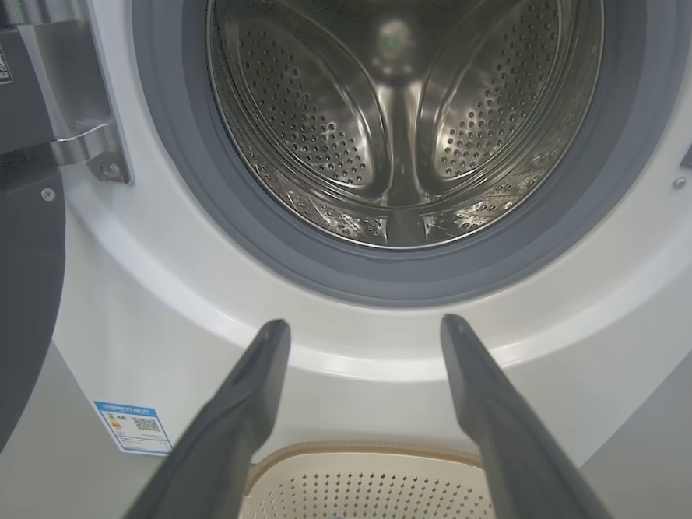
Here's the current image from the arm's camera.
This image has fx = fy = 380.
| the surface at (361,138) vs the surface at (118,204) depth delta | 254 mm |
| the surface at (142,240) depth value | 286 mm |
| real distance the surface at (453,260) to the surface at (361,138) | 268 mm |
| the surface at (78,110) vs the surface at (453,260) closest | the surface at (78,110) |
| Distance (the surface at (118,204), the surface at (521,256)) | 292 mm |
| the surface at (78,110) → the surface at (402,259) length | 243 mm |
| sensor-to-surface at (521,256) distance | 293 mm |
